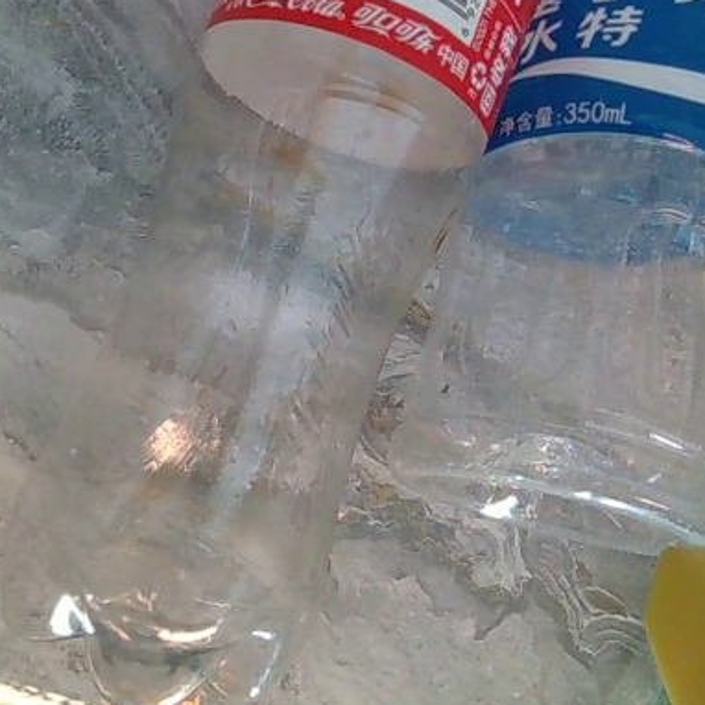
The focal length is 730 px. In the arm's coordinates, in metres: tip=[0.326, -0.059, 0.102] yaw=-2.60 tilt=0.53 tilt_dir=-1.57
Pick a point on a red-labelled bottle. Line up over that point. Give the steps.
Red-labelled bottle: pixel (255, 388)
Where the gripper would land: (188, 463)
Error right in the image ≈ 0.016 m
Error up in the image ≈ 0.017 m
Image right, in the arm's axes = (cos(yaw), sin(yaw)) = (cos(-2.60), sin(-2.60)) = (-0.857, -0.516)
Image up, in the arm's axes = (-sin(yaw), cos(yaw)) = (0.516, -0.857)
Move = error right × image right + error up × image up = 0.016 × (-0.857, -0.516) + 0.017 × (0.516, -0.857) = (-0.005, -0.023) m
Target = tip + move = (0.326, -0.059) + (-0.005, -0.023) = (0.321, -0.082) m
Distance to move = √((-0.005)² + (-0.023)²) = 0.024 m
Lined up before the move (within 0.02 m)? 0.024 ≥ 0.02, so no
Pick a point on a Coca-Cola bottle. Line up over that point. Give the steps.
Coca-Cola bottle: pixel (290, 240)
Where the gripper would land: (188, 463)
Error right in the image ≈ 0.026 m
Error up in the image ≈ 0.055 m
Image right, in the arm's axes = (cos(yaw), sin(yaw)) = (cos(-2.60), sin(-2.60)) = (-0.857, -0.516)
Image up, in the arm's axes = (-sin(yaw), cos(yaw)) = (0.516, -0.857)
Move = error right × image right + error up × image up = 0.026 × (-0.857, -0.516) + 0.055 × (0.516, -0.857) = (0.006, -0.061) m
Target = tip + move = (0.326, -0.059) + (0.006, -0.061) = (0.332, -0.120) m
Distance to move = √(0.006² + (-0.061)²) = 0.061 m
Lined up before the move (within 0.02 m)? 0.061 ≥ 0.02, so no
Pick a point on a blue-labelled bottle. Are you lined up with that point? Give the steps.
Blue-labelled bottle: pixel (615, 298)
Where the gripper would land: (188, 463)
Error right in the image ≈ 0.069 m
Error up in the image ≈ 0.038 m
Image right, in the arm's axes = (cos(yaw), sin(yaw)) = (cos(-2.60), sin(-2.60)) = (-0.857, -0.516)
Image up, in the arm's axes = (-sin(yaw), cos(yaw)) = (0.516, -0.857)
Move = error right × image right + error up × image up = 0.069 × (-0.857, -0.516) + 0.038 × (0.516, -0.857) = (-0.040, -0.068) m
Target = tip + move = (0.326, -0.059) + (-0.040, -0.068) = (0.286, -0.127) m
Distance to move = √((-0.040)² + (-0.068)²) = 0.079 m
Lined up (within 0.02 m)? 0.079 ≥ 0.02, so no
